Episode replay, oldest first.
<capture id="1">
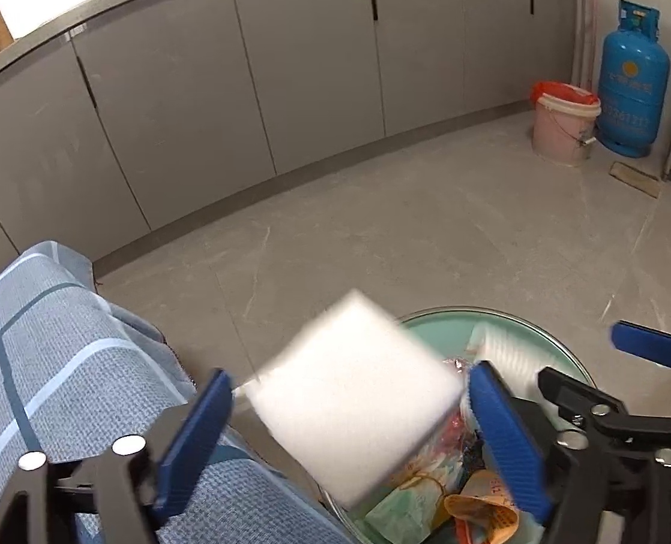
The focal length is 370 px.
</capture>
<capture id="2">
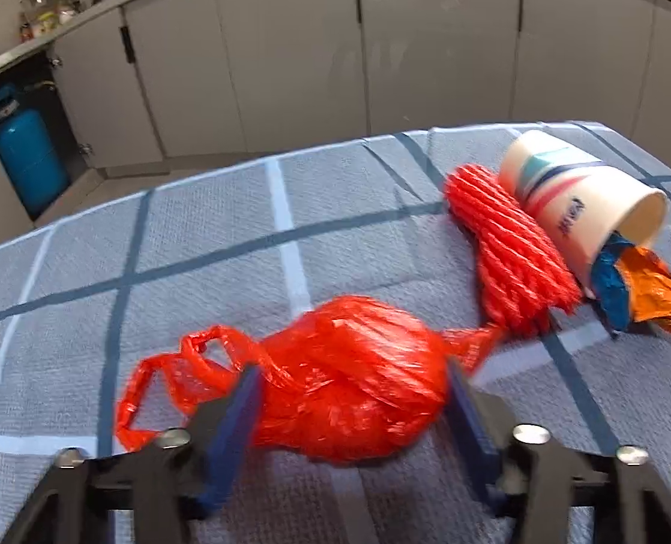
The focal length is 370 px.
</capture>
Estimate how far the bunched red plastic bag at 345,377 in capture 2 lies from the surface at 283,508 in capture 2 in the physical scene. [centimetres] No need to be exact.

6 centimetres.

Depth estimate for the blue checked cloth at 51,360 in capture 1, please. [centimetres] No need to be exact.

18 centimetres.

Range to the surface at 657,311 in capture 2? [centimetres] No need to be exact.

13 centimetres.

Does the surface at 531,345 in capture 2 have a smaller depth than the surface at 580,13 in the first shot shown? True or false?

True.

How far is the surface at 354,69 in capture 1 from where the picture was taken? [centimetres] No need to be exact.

100 centimetres.

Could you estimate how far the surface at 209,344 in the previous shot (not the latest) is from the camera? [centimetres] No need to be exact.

80 centimetres.

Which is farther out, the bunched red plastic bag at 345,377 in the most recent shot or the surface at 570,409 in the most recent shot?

The surface at 570,409 in the most recent shot.

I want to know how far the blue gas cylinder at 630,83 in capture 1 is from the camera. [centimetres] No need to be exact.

93 centimetres.

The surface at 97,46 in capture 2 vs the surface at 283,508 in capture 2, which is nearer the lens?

The surface at 283,508 in capture 2.

